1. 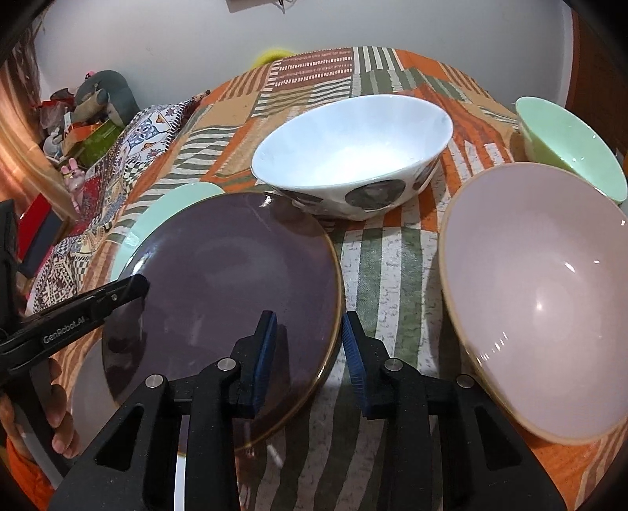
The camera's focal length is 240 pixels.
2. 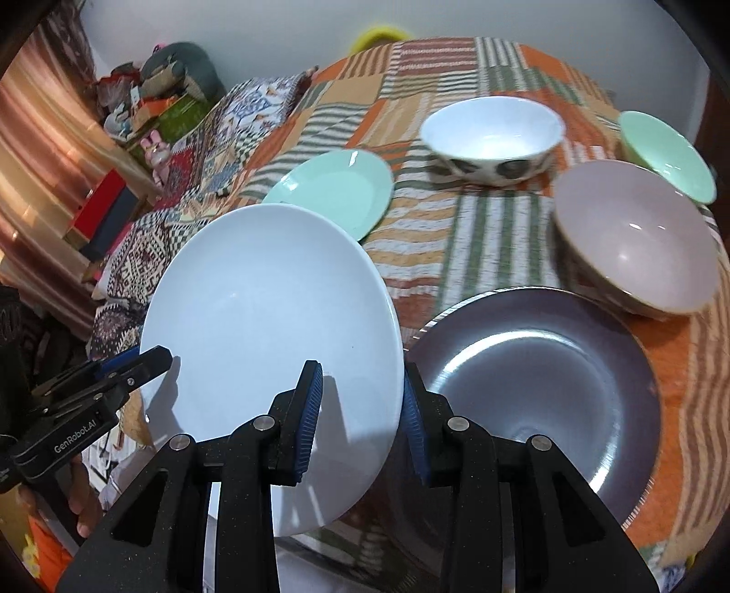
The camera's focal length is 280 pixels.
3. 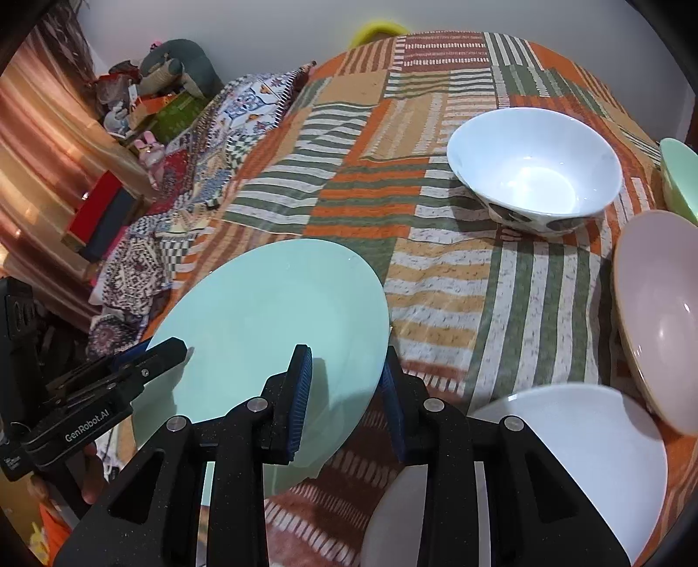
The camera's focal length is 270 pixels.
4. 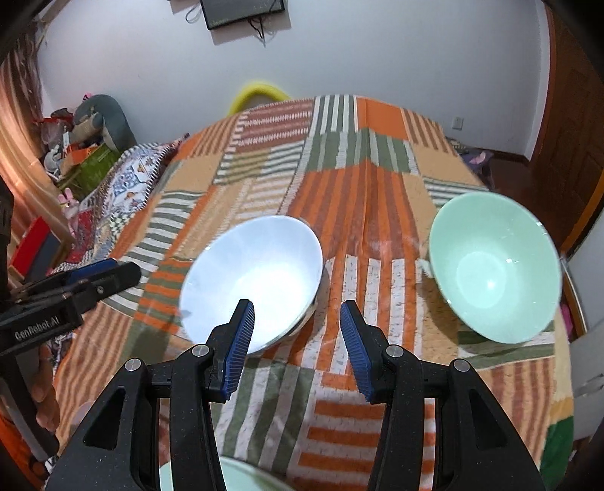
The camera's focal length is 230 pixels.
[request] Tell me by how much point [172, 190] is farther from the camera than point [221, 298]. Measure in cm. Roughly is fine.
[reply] 23
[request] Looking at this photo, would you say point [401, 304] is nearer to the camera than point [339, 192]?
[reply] Yes
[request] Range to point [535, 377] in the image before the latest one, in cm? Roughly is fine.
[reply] 12
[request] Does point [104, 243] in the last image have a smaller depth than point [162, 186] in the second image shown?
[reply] Yes
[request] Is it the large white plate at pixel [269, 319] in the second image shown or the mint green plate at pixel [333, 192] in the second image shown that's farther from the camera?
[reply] mint green plate
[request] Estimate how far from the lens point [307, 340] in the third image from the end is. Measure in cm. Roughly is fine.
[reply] 14
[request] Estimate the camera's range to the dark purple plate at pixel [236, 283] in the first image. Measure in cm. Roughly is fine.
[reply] 15
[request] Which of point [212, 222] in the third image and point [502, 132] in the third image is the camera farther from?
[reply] point [212, 222] in the third image
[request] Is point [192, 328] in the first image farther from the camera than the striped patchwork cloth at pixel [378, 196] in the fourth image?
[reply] No
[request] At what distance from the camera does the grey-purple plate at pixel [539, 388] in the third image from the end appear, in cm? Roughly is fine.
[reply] 14
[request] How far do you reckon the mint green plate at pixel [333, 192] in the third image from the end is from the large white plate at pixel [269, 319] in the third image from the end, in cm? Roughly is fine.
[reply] 22
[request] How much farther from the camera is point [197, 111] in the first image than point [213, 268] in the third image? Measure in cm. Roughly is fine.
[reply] 20
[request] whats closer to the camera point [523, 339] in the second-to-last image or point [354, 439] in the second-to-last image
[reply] point [523, 339] in the second-to-last image
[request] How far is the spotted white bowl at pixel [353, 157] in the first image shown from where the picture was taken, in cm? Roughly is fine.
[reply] 20
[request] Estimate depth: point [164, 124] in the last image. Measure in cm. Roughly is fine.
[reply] 115
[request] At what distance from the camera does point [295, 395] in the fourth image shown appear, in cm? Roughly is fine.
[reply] 16
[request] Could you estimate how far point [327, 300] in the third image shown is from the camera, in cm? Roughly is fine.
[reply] 15
